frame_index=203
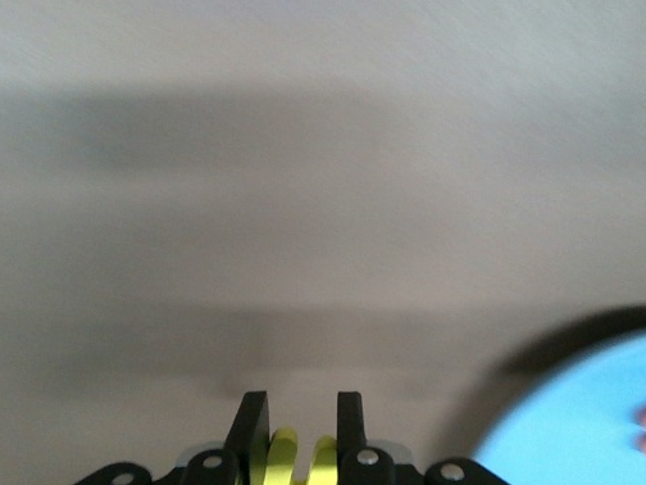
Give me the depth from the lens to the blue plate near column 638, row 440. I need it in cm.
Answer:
I'd estimate 22.5 cm.
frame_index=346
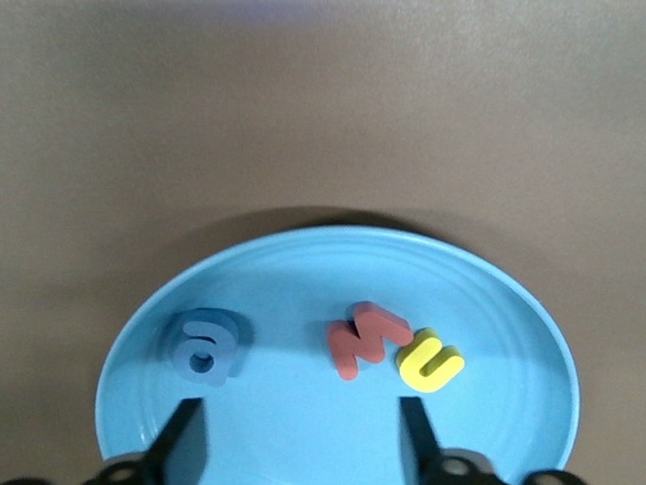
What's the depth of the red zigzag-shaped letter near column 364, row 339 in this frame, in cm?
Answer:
Around 19.8 cm.
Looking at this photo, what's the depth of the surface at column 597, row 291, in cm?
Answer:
Close to 20.1 cm.
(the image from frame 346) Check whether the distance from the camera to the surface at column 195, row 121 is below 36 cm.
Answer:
Yep
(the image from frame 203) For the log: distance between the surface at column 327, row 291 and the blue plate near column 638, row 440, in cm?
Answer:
Roughly 16.1 cm.
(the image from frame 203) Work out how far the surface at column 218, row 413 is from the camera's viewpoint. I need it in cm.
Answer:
Approximately 23.3 cm.
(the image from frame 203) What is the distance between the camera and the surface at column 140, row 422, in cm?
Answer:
Maybe 23.6 cm.
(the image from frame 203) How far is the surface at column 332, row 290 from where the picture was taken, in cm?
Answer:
I'd estimate 21.3 cm.
